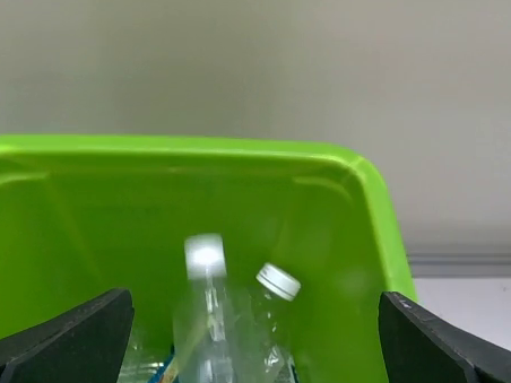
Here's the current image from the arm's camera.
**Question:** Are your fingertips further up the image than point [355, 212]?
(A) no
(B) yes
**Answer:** A

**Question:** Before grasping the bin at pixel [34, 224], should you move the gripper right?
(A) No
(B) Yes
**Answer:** A

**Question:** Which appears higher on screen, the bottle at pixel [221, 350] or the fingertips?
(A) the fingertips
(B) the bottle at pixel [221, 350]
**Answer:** A

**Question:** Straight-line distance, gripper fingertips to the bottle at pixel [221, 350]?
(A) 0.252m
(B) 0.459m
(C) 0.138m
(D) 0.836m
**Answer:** A

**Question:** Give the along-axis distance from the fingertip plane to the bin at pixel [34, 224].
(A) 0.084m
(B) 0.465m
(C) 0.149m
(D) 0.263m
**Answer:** C

